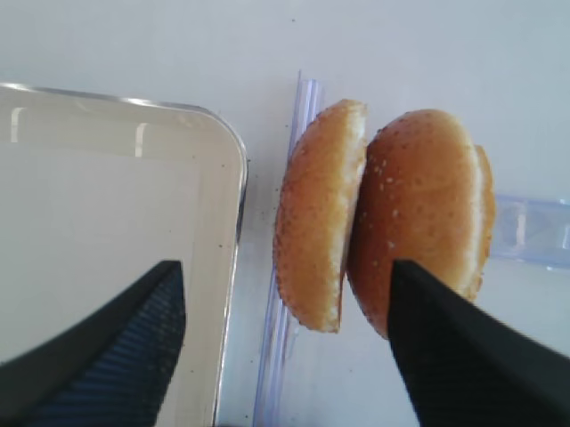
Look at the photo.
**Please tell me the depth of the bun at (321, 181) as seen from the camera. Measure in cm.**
13.6 centimeters

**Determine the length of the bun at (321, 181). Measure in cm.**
7.9 centimeters

